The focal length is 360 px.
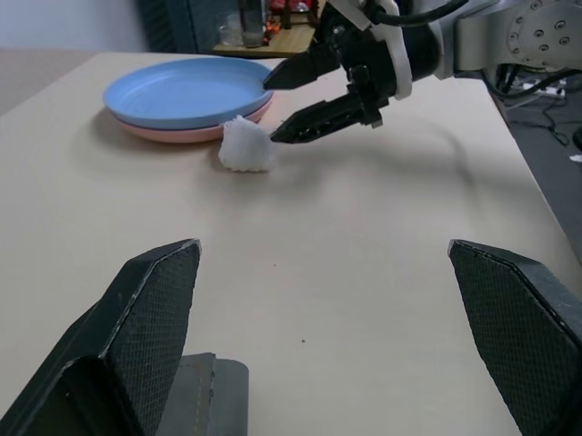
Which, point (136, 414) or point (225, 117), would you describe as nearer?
point (136, 414)

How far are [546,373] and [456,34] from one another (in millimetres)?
287

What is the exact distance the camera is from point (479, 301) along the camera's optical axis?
8.7cm

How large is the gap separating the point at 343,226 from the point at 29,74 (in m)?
0.558

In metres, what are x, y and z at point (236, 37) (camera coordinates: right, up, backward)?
(-0.162, 0.548, -1.075)

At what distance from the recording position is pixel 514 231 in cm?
28.4

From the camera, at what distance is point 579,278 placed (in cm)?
24.9

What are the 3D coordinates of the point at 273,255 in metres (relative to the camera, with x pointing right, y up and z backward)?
(-0.013, -0.027, -0.265)

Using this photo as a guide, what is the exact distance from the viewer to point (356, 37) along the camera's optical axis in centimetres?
26.4

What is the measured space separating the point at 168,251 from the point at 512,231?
286 mm

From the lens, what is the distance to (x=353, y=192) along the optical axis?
0.319 metres

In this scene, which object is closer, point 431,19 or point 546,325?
point 546,325

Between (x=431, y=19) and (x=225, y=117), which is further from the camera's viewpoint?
(x=225, y=117)

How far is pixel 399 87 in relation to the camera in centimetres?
27.1

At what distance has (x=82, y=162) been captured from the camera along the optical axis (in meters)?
0.358

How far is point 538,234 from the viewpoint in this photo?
28.0 centimetres

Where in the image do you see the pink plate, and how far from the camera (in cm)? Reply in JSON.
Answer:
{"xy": [186, 134], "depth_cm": 35.0}
